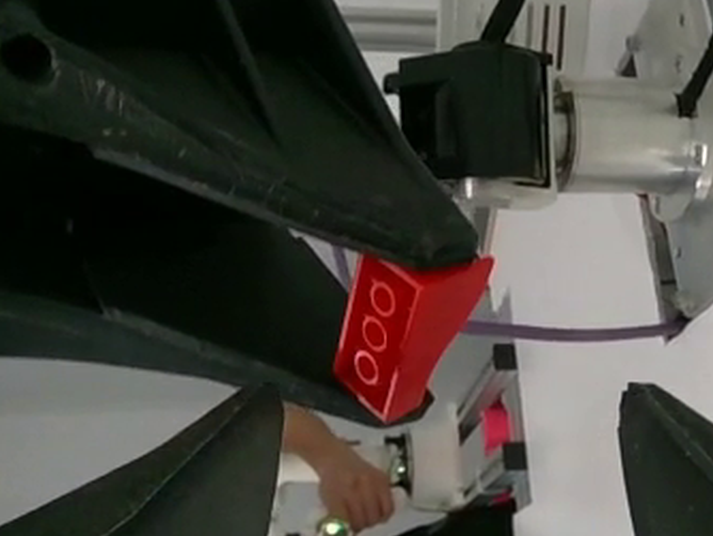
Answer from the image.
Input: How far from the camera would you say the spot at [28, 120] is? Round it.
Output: 6 inches.
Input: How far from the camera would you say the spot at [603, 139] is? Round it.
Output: 17 inches.
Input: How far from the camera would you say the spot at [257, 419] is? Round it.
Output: 5 inches.
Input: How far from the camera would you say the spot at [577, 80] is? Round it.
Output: 18 inches.
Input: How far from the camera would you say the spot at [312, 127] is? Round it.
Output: 6 inches.
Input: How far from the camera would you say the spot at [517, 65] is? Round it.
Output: 16 inches.
